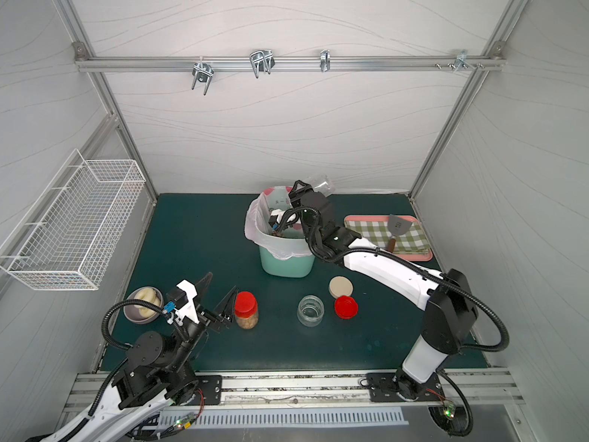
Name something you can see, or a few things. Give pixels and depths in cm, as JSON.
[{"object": "glass peanut jar", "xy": [311, 309], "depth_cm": 90.4}, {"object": "beige jar lid", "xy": [340, 285], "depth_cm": 94.2}, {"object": "red lid peanut jar", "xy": [245, 310], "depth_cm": 77.3}, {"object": "mint green trash bin", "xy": [301, 266], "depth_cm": 93.3}, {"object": "grey bowl", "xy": [133, 313], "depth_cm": 85.4}, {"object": "aluminium crossbar", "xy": [432, 63], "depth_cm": 81.3}]
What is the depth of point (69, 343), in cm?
74.4
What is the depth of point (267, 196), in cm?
90.1
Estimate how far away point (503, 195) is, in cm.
80.3
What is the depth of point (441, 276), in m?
0.485
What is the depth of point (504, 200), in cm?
79.4
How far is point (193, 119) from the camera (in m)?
0.984
